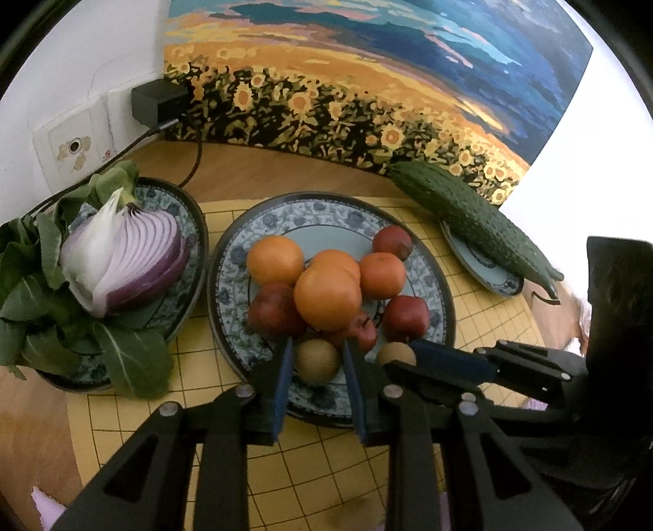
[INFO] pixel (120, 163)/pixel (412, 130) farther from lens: Pixel (412, 130).
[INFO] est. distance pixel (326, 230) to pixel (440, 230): 143 millimeters.
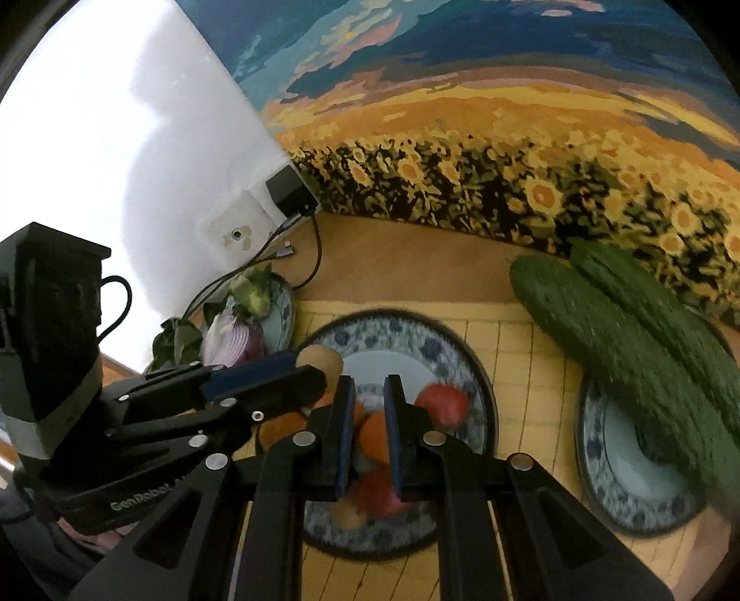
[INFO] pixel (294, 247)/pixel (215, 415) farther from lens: Pixel (294, 247).
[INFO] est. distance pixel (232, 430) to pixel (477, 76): 210 millimeters.
